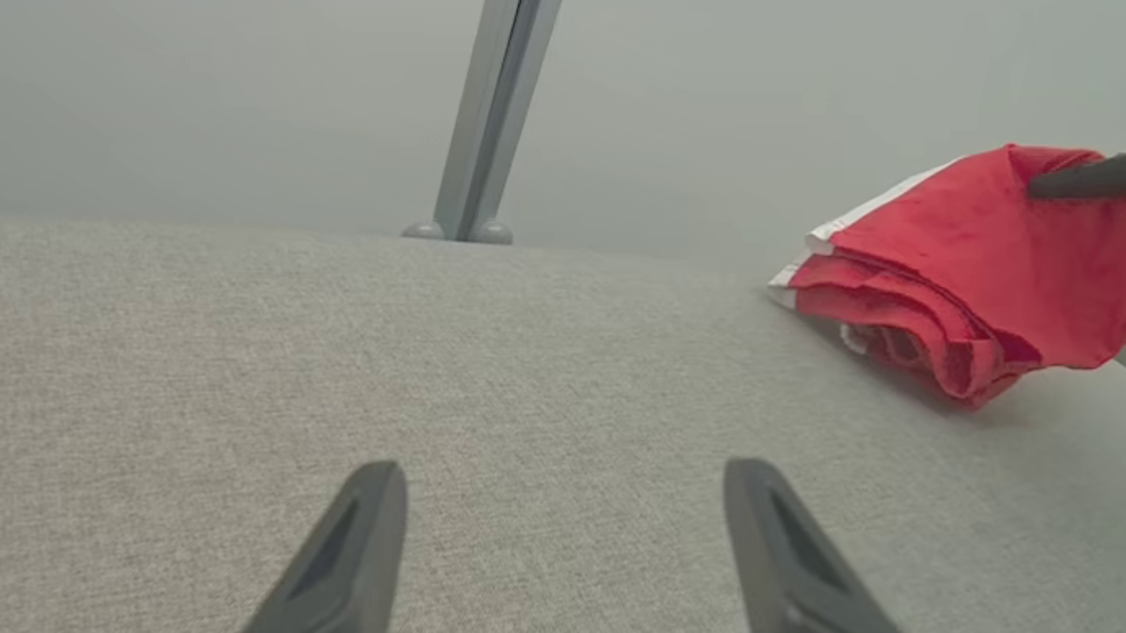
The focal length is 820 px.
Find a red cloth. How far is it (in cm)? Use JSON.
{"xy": [994, 286], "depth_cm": 39.4}
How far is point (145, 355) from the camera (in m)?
0.245
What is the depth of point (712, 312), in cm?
41.0
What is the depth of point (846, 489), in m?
0.300
